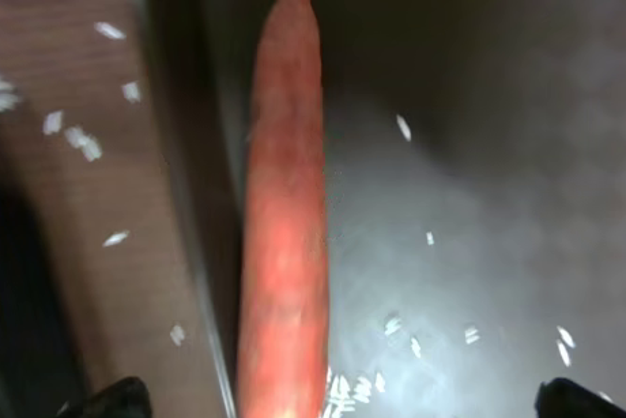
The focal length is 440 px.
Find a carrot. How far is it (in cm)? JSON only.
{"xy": [283, 232], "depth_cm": 12.1}
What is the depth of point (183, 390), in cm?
16.6
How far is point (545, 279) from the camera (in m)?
0.149
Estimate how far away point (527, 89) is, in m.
0.129
